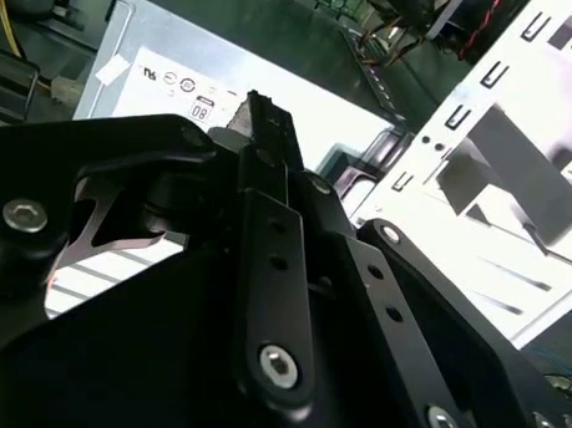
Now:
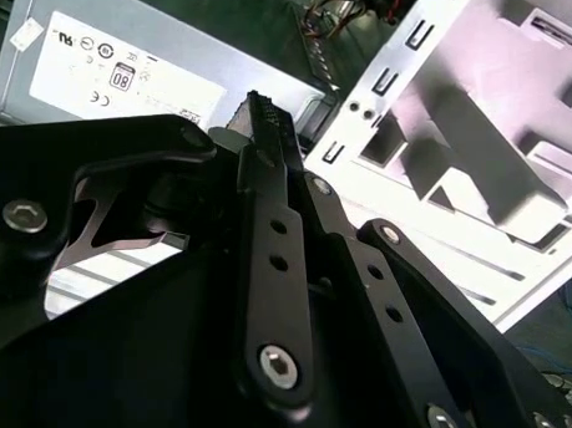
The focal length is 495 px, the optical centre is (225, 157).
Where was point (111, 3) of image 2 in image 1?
[197, 41]
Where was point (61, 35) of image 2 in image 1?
[146, 70]
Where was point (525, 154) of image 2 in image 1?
[559, 171]
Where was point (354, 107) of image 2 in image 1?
[426, 140]
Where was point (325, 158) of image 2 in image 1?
[394, 187]
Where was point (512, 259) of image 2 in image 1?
[542, 271]
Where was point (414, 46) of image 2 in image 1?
[488, 85]
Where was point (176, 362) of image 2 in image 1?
on the gripper
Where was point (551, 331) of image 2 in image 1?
[559, 334]
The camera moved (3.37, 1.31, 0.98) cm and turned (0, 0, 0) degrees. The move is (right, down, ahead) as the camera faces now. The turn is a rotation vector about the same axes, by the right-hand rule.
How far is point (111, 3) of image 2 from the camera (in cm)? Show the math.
In image 1: (197, 41)
Lens distortion: small
Corrected for the turn = (197, 41) rotated by (0, 0, 0) degrees = (197, 41)
Shift in x = 197 - 111 = 86 px
Pixels from centre = 197 - 225 = -28 px
Depth = (focal length * move right - pixels from centre * move ahead) / shift = (495 * 3.37 - (-28) * 0.98) / 86 = (1668.15 - (-27.44)) / 86 = 1695.59 / 86 = 19.7 cm
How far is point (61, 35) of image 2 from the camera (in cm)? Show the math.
In image 1: (146, 70)
Lens distortion: small
Corrected for the turn = (146, 70) rotated by (0, 0, 0) degrees = (146, 70)
Shift in x = 146 - 61 = 85 px
Pixels from centre = 146 - 225 = -79 px
Depth = (focal length * move right - pixels from centre * move ahead) / shift = (495 * 3.37 - (-79) * 0.98) / 85 = (1668.15 - (-77.42)) / 85 = 1745.57 / 85 = 20.5 cm
